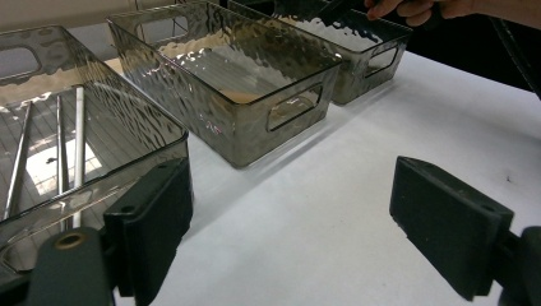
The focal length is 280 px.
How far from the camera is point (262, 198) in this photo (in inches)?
9.86

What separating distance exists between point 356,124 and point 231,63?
0.718 ft

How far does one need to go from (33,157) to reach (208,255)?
20.0 cm

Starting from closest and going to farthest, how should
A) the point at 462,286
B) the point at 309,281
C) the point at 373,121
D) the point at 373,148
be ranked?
1. the point at 462,286
2. the point at 309,281
3. the point at 373,148
4. the point at 373,121

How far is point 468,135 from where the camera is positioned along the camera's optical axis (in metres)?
0.352

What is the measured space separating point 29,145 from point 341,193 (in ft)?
1.014

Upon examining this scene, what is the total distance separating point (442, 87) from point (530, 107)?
129mm

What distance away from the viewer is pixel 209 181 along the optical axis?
0.260 metres

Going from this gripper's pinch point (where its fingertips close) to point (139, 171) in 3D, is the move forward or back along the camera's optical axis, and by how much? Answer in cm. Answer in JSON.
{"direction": "forward", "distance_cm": 6.1}

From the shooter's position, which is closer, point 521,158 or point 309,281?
point 309,281

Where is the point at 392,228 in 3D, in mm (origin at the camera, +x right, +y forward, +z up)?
(106, 238, -66)

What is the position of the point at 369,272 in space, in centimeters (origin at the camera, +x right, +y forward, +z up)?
(7.6, 20.7, -9.0)

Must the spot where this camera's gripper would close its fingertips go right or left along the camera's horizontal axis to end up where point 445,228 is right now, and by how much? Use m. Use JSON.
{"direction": "right", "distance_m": 0.037}

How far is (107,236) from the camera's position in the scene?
0.064m

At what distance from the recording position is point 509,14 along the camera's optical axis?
298mm

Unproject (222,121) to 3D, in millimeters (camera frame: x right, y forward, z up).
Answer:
(-42, 249, 28)

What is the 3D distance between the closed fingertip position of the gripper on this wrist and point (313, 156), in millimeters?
189

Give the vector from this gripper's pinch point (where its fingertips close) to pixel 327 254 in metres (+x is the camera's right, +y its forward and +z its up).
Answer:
(0.035, 0.103, -0.073)

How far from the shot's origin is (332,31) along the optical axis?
498mm

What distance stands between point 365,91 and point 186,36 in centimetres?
28.8

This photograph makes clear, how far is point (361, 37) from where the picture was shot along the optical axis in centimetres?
46.2

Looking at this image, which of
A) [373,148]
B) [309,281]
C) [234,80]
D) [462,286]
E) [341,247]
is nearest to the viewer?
[462,286]

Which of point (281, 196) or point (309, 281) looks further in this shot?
point (281, 196)

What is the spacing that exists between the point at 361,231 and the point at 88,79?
34.2 centimetres

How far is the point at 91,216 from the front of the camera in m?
0.216

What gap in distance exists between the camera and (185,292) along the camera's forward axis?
0.609 ft

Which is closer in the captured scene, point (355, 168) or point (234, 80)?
point (355, 168)
